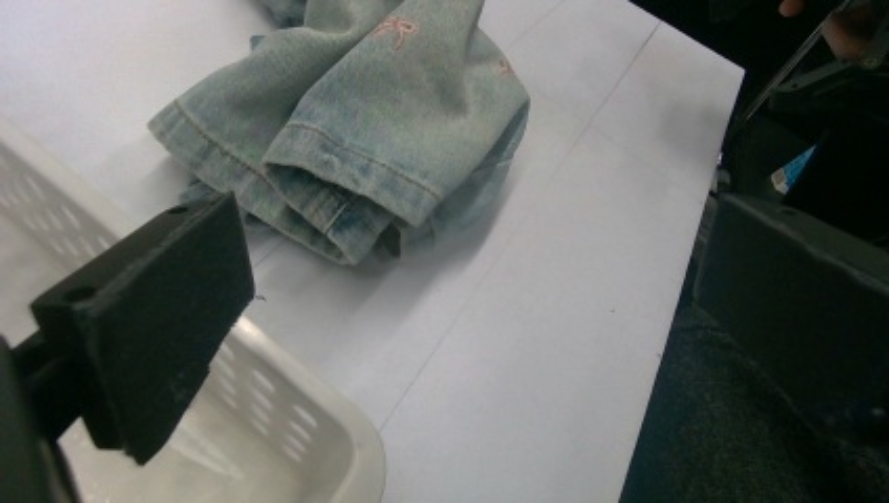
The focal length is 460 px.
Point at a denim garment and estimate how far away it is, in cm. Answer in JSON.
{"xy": [357, 128], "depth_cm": 19.1}
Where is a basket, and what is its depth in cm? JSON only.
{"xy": [273, 443], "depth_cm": 16.2}
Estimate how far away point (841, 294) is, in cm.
6.3
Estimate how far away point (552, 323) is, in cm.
24.8
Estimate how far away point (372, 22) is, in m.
0.204
